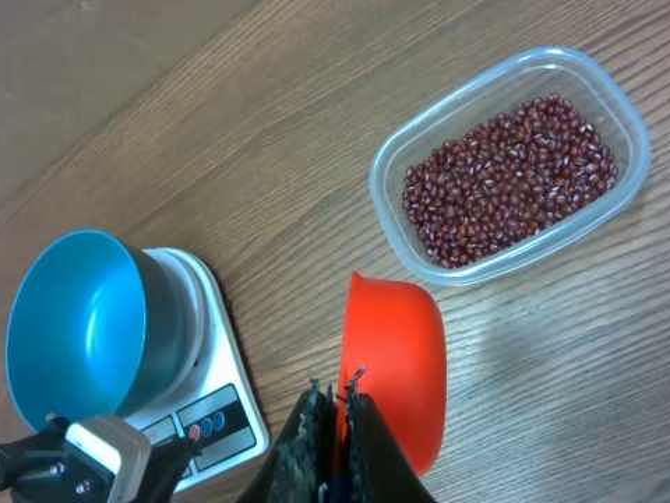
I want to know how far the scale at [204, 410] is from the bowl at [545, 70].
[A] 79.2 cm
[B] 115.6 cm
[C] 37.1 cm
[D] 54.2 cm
[C] 37.1 cm
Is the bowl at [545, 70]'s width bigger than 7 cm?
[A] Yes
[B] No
[A] Yes
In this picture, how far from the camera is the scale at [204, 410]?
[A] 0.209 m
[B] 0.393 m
[B] 0.393 m
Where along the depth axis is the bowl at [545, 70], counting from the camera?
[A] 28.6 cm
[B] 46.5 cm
[A] 28.6 cm
